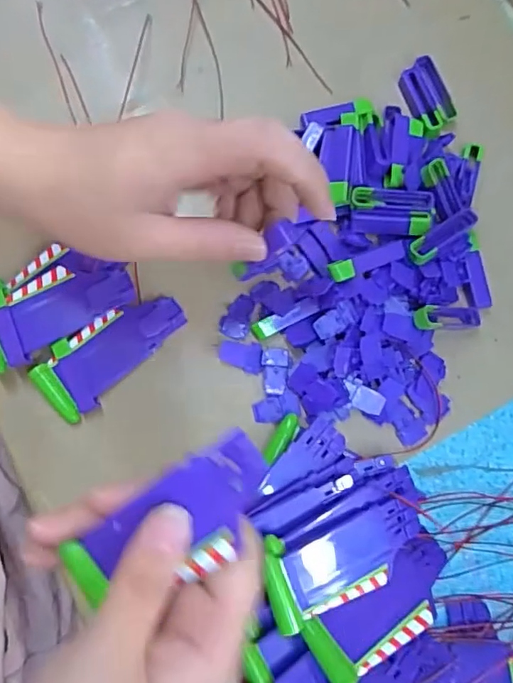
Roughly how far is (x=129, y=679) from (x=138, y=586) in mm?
27

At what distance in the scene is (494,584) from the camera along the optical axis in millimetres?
289

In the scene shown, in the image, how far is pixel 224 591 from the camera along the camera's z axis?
0.620ft

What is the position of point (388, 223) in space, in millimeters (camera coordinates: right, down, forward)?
(76, -68, 308)

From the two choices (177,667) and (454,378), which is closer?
(177,667)

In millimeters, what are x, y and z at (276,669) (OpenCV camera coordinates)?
(10, 156, 254)

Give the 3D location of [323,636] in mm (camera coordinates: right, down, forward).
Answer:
(32, 141, 255)

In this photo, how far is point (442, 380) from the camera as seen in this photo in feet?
1.012

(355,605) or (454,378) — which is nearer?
(355,605)

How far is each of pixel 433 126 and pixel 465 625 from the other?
0.284 m

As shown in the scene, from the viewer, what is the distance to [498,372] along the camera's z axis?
12.29 inches

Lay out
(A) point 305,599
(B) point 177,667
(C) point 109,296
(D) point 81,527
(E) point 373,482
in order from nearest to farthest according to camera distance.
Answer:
(B) point 177,667, (D) point 81,527, (A) point 305,599, (E) point 373,482, (C) point 109,296

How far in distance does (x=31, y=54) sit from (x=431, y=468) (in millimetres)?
368

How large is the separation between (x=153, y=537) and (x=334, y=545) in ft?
0.379

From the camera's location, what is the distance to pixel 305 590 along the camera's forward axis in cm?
25.7

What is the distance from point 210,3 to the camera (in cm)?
35.3

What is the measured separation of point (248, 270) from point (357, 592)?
184mm

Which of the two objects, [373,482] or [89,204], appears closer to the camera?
[89,204]

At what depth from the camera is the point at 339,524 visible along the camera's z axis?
272 millimetres

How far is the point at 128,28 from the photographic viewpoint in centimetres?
35.5

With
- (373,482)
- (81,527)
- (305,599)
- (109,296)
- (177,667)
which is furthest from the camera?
(109,296)

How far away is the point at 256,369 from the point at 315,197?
0.126 m

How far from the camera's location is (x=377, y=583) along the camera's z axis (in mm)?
271
